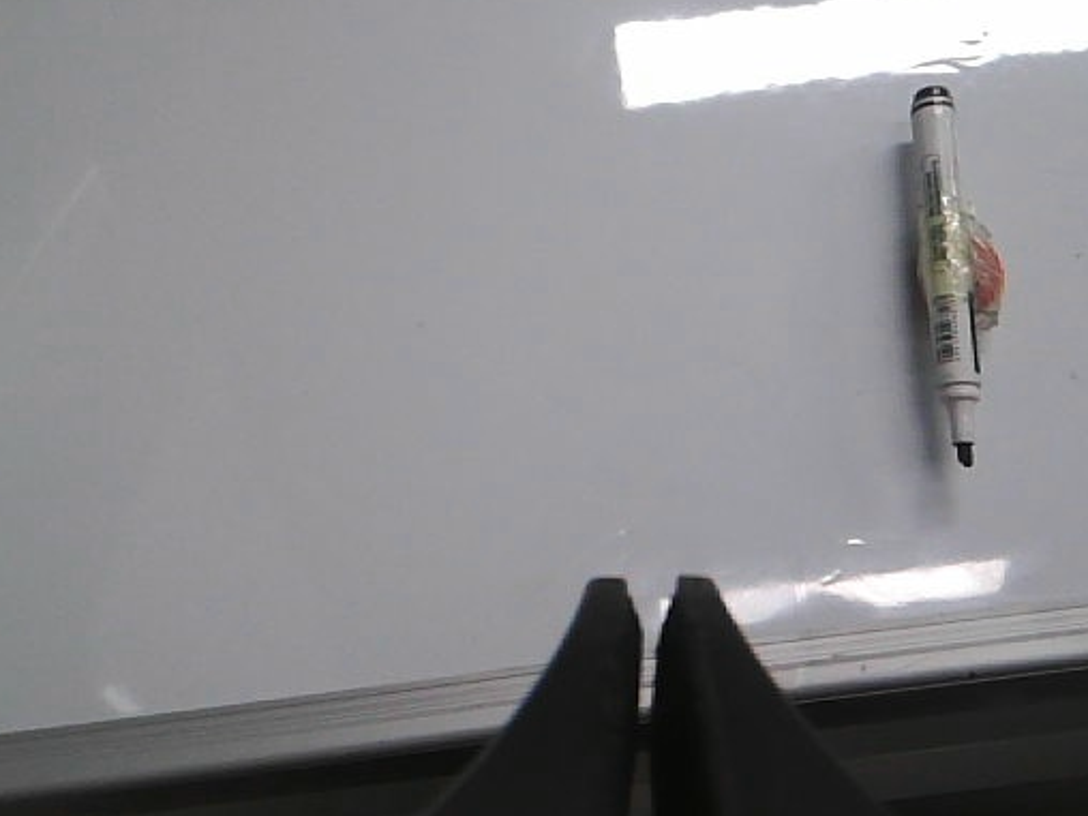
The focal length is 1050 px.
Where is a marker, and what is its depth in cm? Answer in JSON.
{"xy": [952, 279], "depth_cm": 35.2}
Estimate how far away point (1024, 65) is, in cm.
40.8
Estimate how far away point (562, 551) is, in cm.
34.8
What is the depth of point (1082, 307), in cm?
37.8
